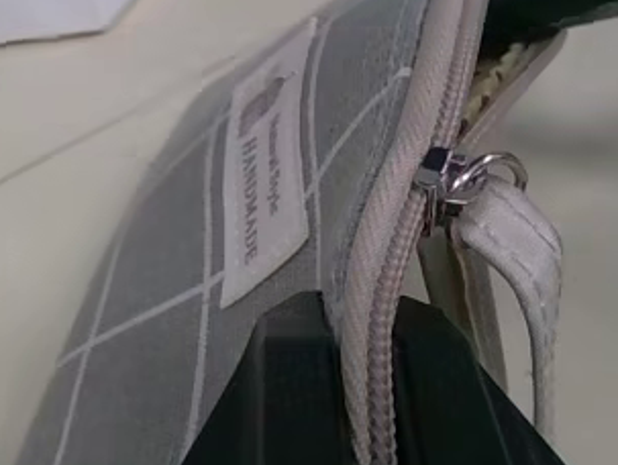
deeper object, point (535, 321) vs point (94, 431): point (94, 431)
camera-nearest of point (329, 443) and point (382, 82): point (329, 443)
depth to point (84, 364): 17 cm
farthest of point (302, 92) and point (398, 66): point (302, 92)
